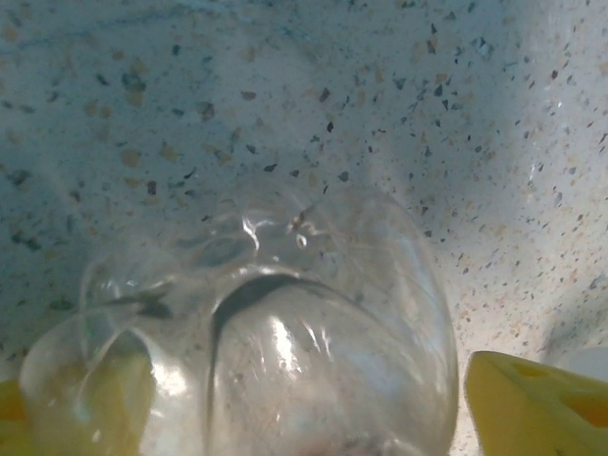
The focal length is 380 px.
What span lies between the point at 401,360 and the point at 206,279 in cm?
6.8

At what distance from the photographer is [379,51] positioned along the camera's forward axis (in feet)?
0.28

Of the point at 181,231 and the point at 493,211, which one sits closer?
the point at 181,231

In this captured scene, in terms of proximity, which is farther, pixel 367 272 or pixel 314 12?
pixel 367 272

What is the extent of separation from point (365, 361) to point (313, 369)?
0.02 m

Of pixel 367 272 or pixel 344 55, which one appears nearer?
pixel 344 55

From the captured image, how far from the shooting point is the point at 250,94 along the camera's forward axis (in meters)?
0.08

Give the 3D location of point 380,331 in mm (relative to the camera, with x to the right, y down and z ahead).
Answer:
(22, 30, 111)

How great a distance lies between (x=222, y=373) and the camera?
92mm

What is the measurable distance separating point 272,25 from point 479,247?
0.298 feet

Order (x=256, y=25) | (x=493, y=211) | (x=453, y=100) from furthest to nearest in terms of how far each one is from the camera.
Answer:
(x=493, y=211) > (x=453, y=100) > (x=256, y=25)

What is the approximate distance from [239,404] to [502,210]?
0.10m

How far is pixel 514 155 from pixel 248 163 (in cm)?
8.0

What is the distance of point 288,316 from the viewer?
9.6 centimetres

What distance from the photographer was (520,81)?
10.3 cm

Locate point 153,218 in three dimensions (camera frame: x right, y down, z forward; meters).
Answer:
(-0.032, -0.002, 0.081)

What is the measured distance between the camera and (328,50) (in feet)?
0.27

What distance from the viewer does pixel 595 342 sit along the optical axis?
0.581 feet

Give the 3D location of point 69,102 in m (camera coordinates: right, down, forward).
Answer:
(-0.042, -0.022, 0.068)

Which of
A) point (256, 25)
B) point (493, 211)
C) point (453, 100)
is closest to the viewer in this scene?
point (256, 25)

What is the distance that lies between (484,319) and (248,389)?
0.09 meters

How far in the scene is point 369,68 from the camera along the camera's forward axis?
0.09 meters

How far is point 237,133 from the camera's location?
3.18 inches
